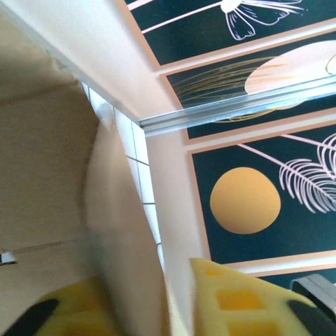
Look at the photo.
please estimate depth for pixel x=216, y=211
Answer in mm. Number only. 749
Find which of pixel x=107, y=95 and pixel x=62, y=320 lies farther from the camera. pixel x=107, y=95
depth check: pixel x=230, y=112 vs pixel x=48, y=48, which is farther pixel x=230, y=112
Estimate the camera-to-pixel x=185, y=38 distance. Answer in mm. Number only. 446
